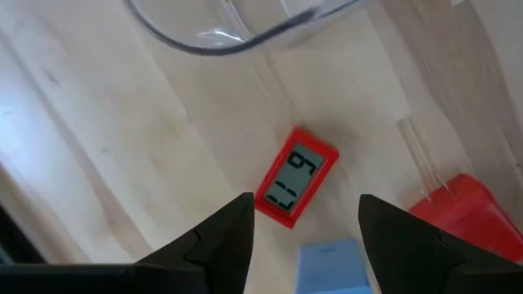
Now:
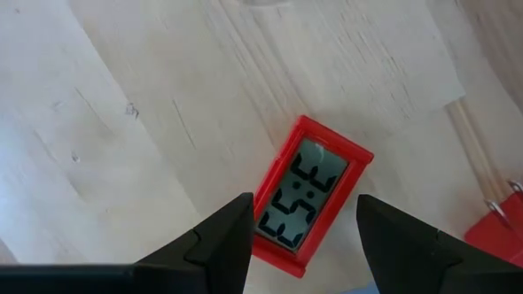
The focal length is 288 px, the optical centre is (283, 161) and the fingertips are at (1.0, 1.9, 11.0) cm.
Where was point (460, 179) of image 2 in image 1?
[407, 170]
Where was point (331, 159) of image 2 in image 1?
[314, 156]
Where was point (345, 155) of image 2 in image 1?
[322, 154]
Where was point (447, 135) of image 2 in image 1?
[397, 140]
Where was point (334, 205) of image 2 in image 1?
[314, 184]
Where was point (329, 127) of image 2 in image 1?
[313, 134]
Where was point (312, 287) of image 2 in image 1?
[301, 235]
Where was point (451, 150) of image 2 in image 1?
[400, 150]
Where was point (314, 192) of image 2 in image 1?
[301, 176]
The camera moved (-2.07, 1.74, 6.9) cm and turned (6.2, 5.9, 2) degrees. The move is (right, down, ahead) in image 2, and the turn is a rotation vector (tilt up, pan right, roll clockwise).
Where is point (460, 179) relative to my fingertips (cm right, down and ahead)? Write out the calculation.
Same point in image 1: (407, 170)
Lens distortion: small
With the camera's turn undone = (407, 170) rotated by (-6.2, -5.9, -2) degrees = (375, 197)
Disparity in x = 375 - 460 = -85 px
Pixels from centre = 375 - 283 = 92 px
Depth = (focal length * move right - pixels from centre * move ahead) / disparity = (288 * (-2.07) - 92 * 6.9) / (-85) = (-596.16 - 634.8) / (-85) = -1230.96 / (-85) = 14.5 cm
Right of the camera = (x - centre x) * depth / focal length = (460 - 283) * 14.5 / 288 = 8.9 cm
Down from the camera = (y - centre y) * depth / focal length = (179 - 161) * 14.5 / 288 = 0.9 cm
Offset = (right, down, depth) - fingertips = (8.9, 0.9, 14.5) - (1.0, 1.9, 11.0) = (7.9, -1.0, 3.5) cm
If I closed now, would that point be between the fingertips? no
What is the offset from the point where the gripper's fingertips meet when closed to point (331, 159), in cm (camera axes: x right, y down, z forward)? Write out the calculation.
Same point in image 1: (314, 156)
Lens distortion: small
With the camera's turn undone = (314, 156) rotated by (-6.2, -5.9, -2) degrees = (285, 187)
Disparity in x = 285 - 331 = -46 px
Pixels from centre = 285 - 283 = 2 px
Depth = (focal length * move right - pixels from centre * move ahead) / disparity = (288 * (-2.07) - 2 * 6.9) / (-46) = (-596.16 - 13.8) / (-46) = -609.96 / (-46) = 13.3 cm
Right of the camera = (x - centre x) * depth / focal length = (331 - 283) * 13.3 / 288 = 2.2 cm
Down from the camera = (y - centre y) * depth / focal length = (159 - 161) * 13.3 / 288 = -0.1 cm
Offset = (right, down, depth) - fingertips = (2.2, -0.1, 13.3) - (1.0, 1.9, 11.0) = (1.2, -2.0, 2.3) cm
If I closed now, would that point be between the fingertips? no
